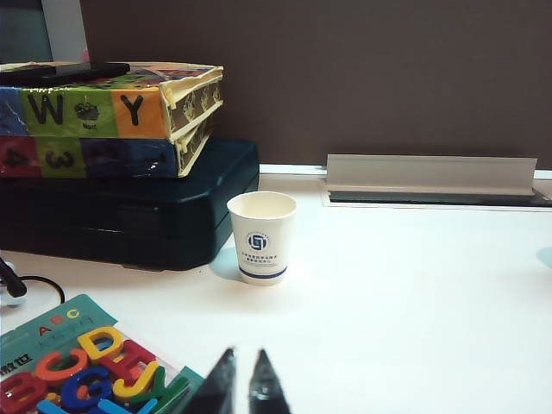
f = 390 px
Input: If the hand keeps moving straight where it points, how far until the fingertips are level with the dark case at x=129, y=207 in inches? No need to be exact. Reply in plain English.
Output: 12 inches ahead.
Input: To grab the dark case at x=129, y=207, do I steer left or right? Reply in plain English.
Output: Looks like left.
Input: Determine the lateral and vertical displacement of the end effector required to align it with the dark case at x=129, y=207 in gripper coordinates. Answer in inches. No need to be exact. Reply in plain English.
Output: You'd move 6 inches to the left and 5 inches down.
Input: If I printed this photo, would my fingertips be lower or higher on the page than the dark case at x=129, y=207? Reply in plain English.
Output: In the photo, the fingertips appear lower than the dark case at x=129, y=207.
